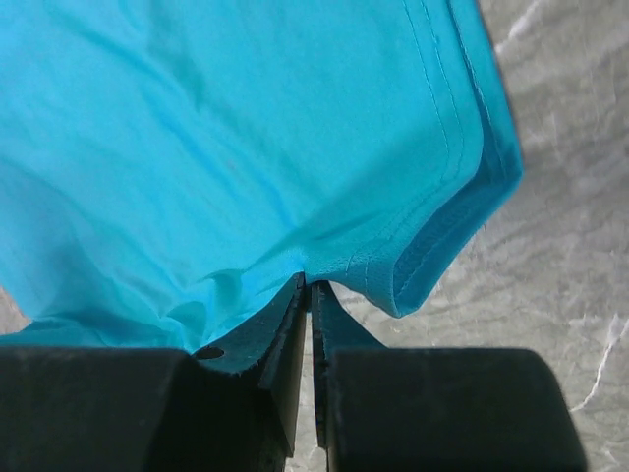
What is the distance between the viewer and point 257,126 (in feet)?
0.744

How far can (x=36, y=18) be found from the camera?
0.278m

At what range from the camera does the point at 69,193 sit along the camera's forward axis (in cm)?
34.5

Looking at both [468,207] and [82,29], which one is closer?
[468,207]

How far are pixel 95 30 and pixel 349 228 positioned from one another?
0.708 feet

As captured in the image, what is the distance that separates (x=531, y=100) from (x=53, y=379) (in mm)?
183

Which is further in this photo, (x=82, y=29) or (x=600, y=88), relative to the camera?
(x=82, y=29)

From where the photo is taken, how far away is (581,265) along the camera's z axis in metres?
0.176

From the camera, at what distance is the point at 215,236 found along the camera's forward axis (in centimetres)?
27.9

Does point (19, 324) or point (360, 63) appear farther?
point (19, 324)

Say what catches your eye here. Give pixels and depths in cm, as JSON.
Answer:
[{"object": "hem", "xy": [442, 197], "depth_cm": 18.1}]

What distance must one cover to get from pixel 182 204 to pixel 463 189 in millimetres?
197

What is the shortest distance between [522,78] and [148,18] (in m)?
0.212

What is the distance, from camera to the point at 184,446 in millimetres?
32

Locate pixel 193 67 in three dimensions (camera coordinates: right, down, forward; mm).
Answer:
(-77, -100, 230)

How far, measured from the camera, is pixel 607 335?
0.183 meters

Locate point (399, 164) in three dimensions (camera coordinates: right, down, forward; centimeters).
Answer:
(3.9, -3.5, 19.7)

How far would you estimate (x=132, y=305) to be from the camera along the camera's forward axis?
1.192 ft
